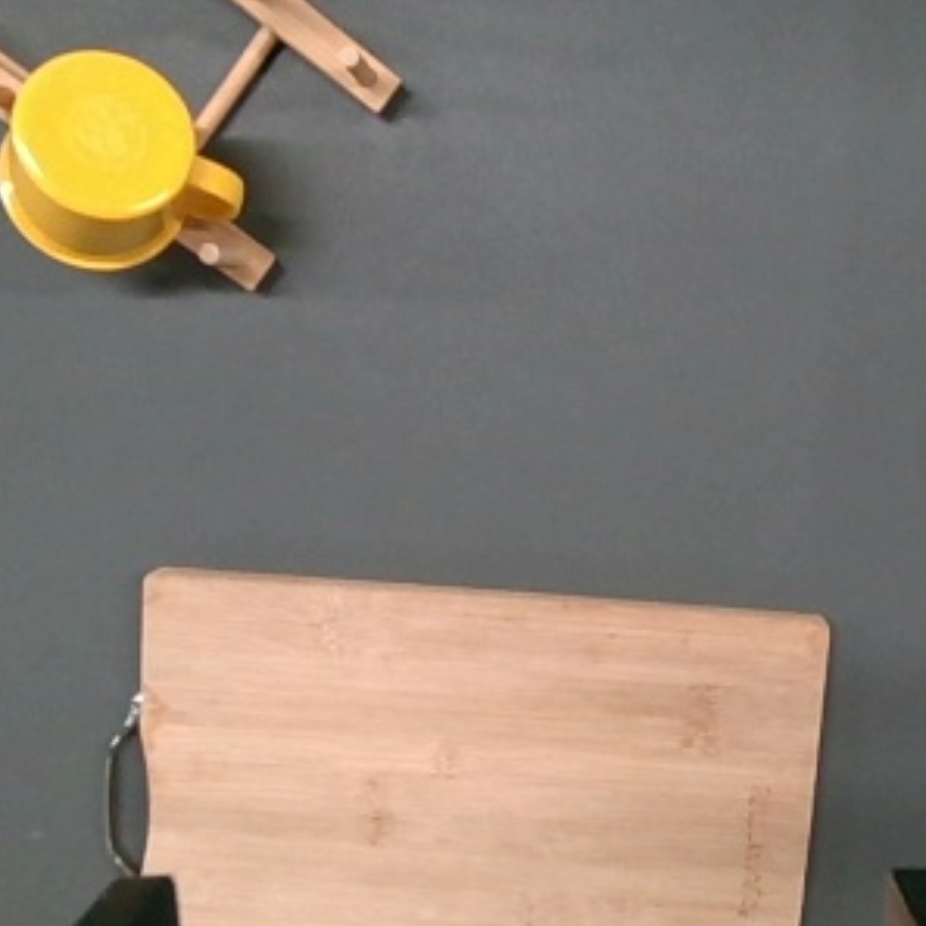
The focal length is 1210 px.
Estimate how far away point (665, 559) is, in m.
0.594
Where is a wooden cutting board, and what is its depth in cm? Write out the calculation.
Location: (463, 821)
Endpoints: (151, 799), (804, 848)
Span in pixels = √((804 - 151)² + (848 - 799)²) = 655 px
Actual span ≈ 32.5 cm
Distance = focal length · actual span / span in pixels = 1210 · 32.5 / 655 = 60.0 cm
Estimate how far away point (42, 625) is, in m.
0.597
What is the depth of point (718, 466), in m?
0.589
